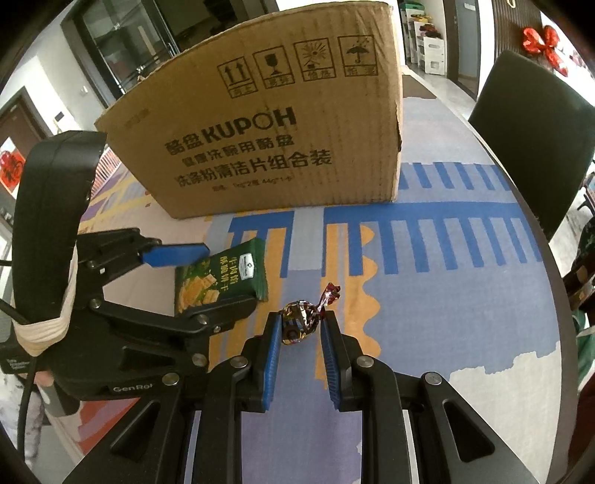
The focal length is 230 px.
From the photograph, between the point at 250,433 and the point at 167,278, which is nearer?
the point at 250,433

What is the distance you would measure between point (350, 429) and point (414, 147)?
25.6 centimetres

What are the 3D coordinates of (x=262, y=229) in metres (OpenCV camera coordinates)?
(-0.033, -0.023, 0.193)

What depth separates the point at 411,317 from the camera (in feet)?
0.420

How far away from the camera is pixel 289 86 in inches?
3.79

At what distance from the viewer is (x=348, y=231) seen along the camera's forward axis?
0.171 metres

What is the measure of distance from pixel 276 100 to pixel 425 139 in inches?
7.53

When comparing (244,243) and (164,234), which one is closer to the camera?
(244,243)

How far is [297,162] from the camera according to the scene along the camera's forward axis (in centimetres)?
14.7

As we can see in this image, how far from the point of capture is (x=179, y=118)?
0.116 meters

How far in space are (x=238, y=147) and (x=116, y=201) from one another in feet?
1.264

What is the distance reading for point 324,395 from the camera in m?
0.118

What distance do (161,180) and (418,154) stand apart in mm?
252

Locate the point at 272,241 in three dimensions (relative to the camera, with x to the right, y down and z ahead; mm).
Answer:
(-23, -12, 184)

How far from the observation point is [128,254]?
0.124 meters

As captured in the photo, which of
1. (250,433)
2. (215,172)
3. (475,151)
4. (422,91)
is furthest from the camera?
(422,91)

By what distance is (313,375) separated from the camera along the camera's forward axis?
0.412 feet

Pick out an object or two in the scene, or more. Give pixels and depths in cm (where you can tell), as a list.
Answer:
- foil-wrapped candy (301,317): 11.4 cm
- box (268,122): 11.9 cm
- packet (219,277): 16.4 cm
- dark chair (536,130)
